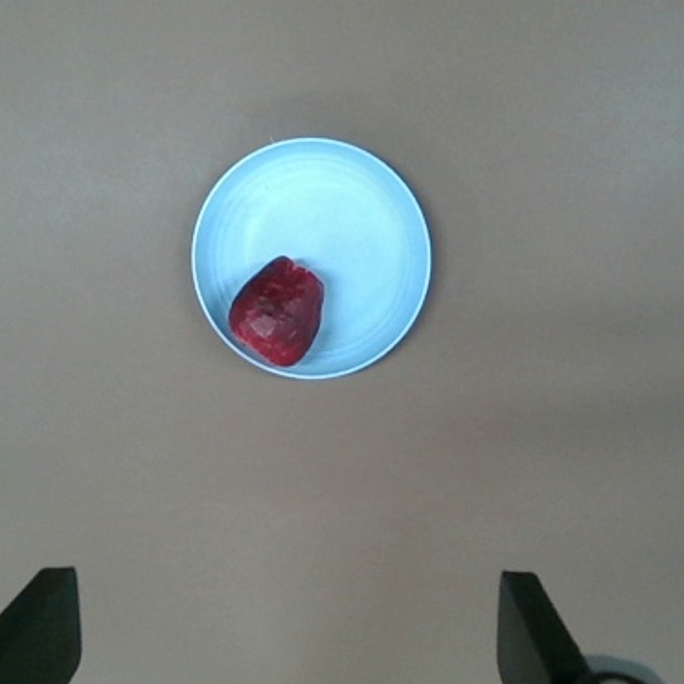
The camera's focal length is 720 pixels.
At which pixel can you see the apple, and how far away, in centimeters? (x=280, y=311), 55.4 cm
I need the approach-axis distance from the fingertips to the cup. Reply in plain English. No cup in view, so I can't say.
